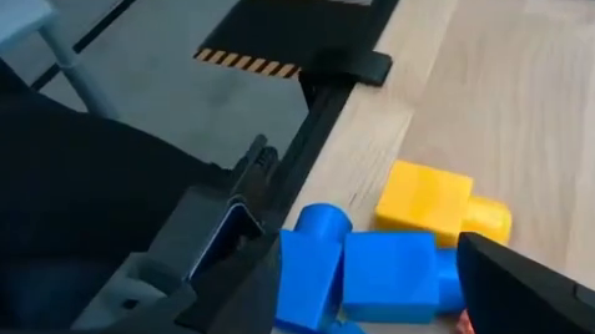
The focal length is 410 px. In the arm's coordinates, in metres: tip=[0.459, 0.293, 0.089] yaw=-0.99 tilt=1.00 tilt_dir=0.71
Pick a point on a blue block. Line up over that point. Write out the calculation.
Blue block: at (389, 276)
Spot straight below the gripper: (391, 319)
Error right in the picture ≈ 0.001 m
Error up in the picture ≈ 0.015 m
Picture right, in the arm's axes = (cos(yaw), sin(yaw)) = (cos(-0.99), sin(-0.99)) = (0.549, -0.836)
Picture up, in the arm's axes = (-sin(yaw), cos(yaw)) = (0.836, 0.549)
Move = error right · picture right + error up · picture up = 0.001 · (0.549, -0.836) + 0.015 · (0.836, 0.549) = (0.013, 0.007) m
New position = tip + move = (0.459, 0.293) + (0.013, 0.007) = (0.472, 0.300) m
Distance to move = √(0.013² + 0.007²) = 0.015 m
Lined up to begin with (within 0.02 m)? 0.015 < 0.02, so yes
